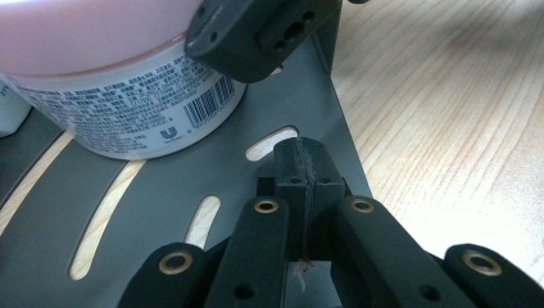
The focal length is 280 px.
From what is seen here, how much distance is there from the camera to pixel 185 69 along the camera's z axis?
0.292 feet

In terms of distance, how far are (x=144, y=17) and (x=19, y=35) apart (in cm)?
2.9

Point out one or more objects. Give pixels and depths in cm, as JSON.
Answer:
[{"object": "counter", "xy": [450, 128], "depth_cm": 12.3}]

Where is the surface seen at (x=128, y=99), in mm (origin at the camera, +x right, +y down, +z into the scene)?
(-45, -17, 87)

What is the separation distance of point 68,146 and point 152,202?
0.052m

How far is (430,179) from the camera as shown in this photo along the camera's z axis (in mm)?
111

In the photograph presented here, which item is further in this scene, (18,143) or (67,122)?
(18,143)

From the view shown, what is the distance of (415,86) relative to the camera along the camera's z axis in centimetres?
13.6

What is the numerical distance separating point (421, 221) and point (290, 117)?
0.222ft

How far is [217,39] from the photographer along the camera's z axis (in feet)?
0.233

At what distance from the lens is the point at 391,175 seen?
0.370ft

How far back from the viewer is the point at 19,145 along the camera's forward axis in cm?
12.7

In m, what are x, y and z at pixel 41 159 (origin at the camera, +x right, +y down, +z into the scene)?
(-0.102, 0.003, 0.123)

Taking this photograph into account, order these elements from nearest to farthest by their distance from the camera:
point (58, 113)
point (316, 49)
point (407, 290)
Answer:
point (407, 290) < point (58, 113) < point (316, 49)

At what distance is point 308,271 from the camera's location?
88mm

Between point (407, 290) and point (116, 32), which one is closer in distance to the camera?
point (407, 290)

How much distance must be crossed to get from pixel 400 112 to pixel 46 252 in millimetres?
156

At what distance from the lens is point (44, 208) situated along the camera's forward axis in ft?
0.365
